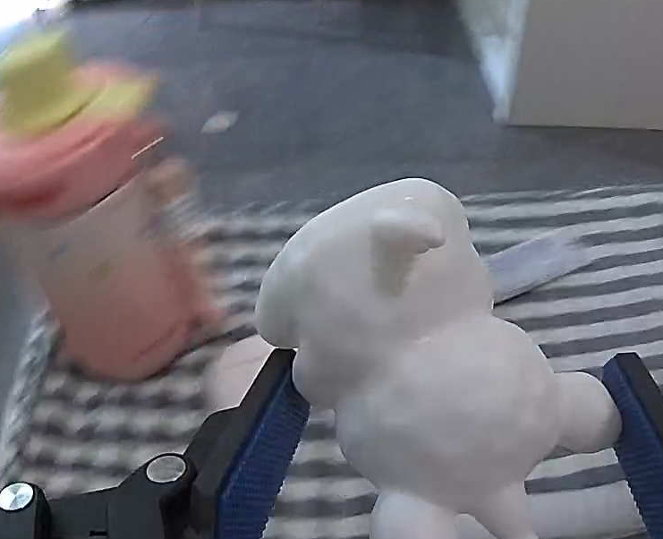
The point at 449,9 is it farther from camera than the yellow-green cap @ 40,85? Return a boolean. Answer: True
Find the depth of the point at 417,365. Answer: 9 cm.
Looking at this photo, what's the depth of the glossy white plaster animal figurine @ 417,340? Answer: 9 cm.
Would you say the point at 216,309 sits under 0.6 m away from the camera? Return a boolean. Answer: True
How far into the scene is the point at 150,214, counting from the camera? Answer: 23 cm.
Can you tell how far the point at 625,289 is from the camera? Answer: 29 cm.
